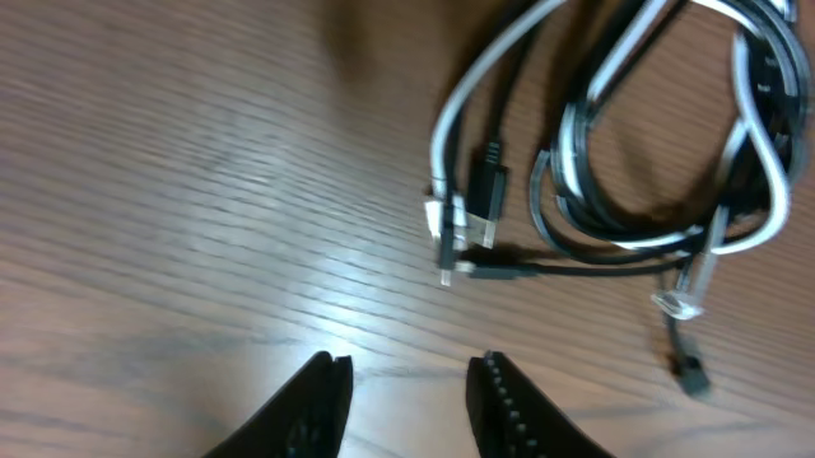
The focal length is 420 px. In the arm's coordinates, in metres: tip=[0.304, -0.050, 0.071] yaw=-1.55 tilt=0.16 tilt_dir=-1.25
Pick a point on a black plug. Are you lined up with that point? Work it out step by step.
Black plug: at (488, 172)
Where the gripper would land: (376, 232)
Error right in the image ≈ 0.042 m
Error up in the image ≈ 0.026 m
Image right, in the arm's axes = (cos(yaw), sin(yaw)) = (cos(-1.55), sin(-1.55)) = (0.021, -1.000)
Image up, in the arm's axes = (-sin(yaw), cos(yaw)) = (1.000, 0.021)
Move = error right × image right + error up × image up = 0.042 × (0.021, -1.000) + 0.026 × (1.000, 0.021) = (0.027, -0.041) m
New position = tip + move = (0.304, -0.050) + (0.027, -0.041) = (0.331, -0.091) m
Distance to move = √(0.027² + (-0.041)²) = 0.049 m
Lined up (within 0.02 m)? 0.049 ≥ 0.02, so no
